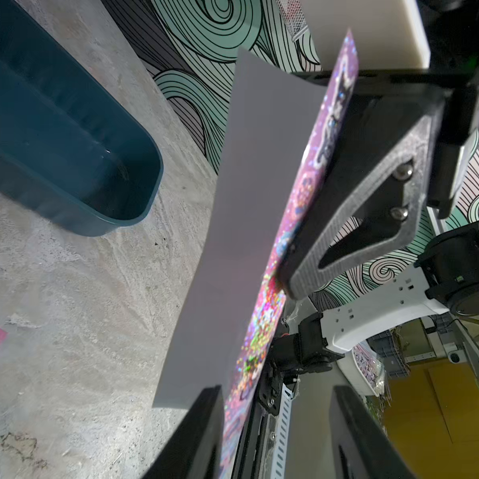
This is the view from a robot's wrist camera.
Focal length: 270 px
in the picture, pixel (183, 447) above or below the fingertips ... below
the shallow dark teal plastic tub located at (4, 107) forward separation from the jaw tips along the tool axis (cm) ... 25.6
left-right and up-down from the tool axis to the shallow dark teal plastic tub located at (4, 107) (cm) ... 29.2 to the left and 8.1 up
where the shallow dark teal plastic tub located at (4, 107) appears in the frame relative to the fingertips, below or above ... above
